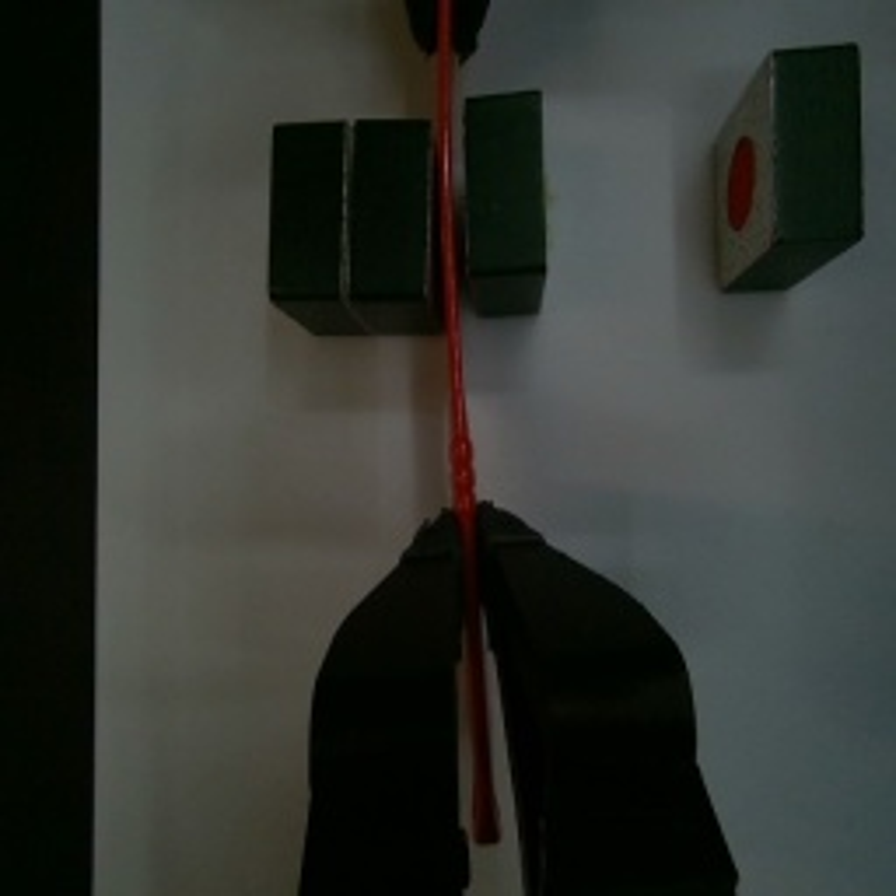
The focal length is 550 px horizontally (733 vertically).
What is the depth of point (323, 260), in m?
0.116
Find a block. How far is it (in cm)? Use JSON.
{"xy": [789, 159], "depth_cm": 10.8}
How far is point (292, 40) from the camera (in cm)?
14.7
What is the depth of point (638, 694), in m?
0.071
